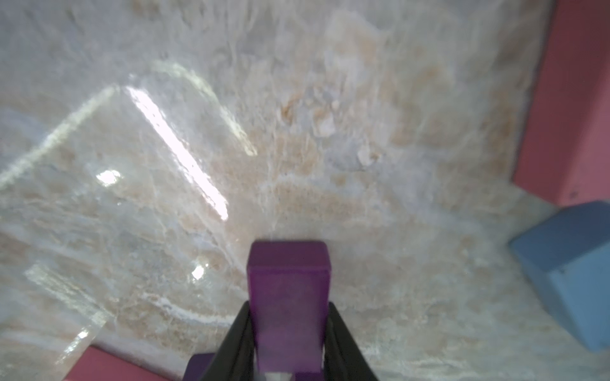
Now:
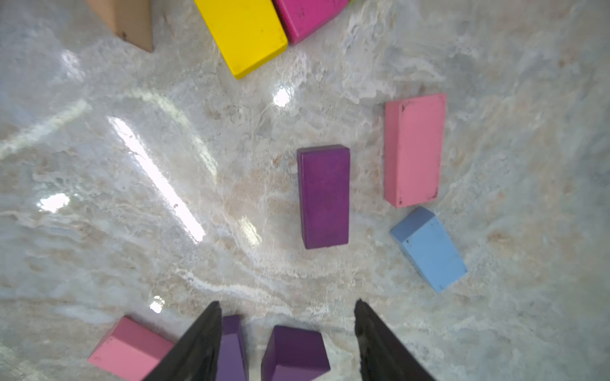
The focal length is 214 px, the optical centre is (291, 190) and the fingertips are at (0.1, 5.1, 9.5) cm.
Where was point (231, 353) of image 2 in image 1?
out of view
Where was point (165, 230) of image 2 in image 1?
[112, 239]
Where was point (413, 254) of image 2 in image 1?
[565, 291]
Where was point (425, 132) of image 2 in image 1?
out of view
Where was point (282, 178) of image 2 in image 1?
[302, 147]
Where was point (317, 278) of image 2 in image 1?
[363, 312]
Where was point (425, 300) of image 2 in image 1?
[546, 346]
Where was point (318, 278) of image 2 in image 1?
[365, 311]
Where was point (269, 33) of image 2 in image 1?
out of view
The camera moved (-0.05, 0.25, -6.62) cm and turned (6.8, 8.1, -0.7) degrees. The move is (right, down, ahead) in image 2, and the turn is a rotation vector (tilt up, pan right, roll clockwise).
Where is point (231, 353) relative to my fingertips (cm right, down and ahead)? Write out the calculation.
Match in image 1: out of view, so can't triangulate
Depth by eye ~ 15.7 cm
Right of the camera ~ -4.4 cm
Down from the camera ~ 11.2 cm
Offset = (right, down, depth) - fingertips = (-4.4, 11.2, 15.7) - (0.1, 5.1, 9.5) = (-4.5, 6.1, 6.2) cm
Is that point where the fingertips would close? no
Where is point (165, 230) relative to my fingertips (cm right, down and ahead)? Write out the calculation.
Match in image 1: (112, 239)
Lens distortion: small
Corrected for the turn = (112, 239) rotated by (-6.8, -8.1, 0.7) degrees = (43, 274)
Parallax in x = 43 - 165 = -122 px
Pixels from centre = 43 - 291 = -248 px
Depth = (focal length * move right - pixels from centre * move ahead) / parallax = (214 * (-0.05) - (-248) * (-6.62)) / (-122) = (-10.7 - 1641.76) / (-122) = -1652.46 / (-122) = 13.5 cm
Right of the camera ~ -7.9 cm
Down from the camera ~ 2.3 cm
Offset = (right, down, depth) - fingertips = (-7.9, 2.3, 13.5) - (0.1, 5.1, 9.5) = (-8.0, -2.8, 4.0) cm
Is that point where the fingertips would close? no
